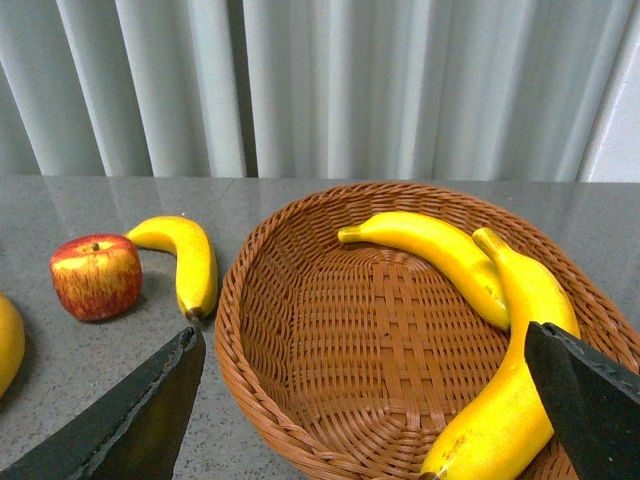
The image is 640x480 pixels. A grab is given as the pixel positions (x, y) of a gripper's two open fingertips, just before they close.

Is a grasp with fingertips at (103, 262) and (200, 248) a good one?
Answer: No

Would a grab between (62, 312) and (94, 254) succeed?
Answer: Yes

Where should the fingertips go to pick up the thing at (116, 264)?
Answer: [[42, 295], [153, 262]]

